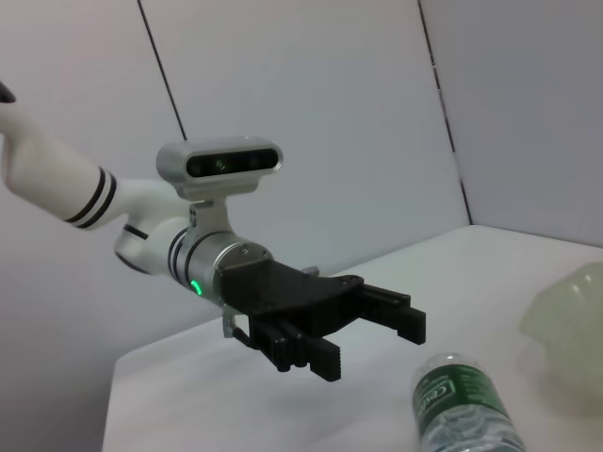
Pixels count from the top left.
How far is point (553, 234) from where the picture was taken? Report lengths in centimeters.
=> Maybe 78.0 cm.
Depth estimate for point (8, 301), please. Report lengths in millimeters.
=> About 811 mm.
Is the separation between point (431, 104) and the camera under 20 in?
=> no
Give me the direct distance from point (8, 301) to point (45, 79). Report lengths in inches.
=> They're about 12.4 in apart.
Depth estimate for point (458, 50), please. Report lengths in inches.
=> About 33.3 in.
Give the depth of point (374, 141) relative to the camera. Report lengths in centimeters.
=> I'd estimate 92.0 cm.
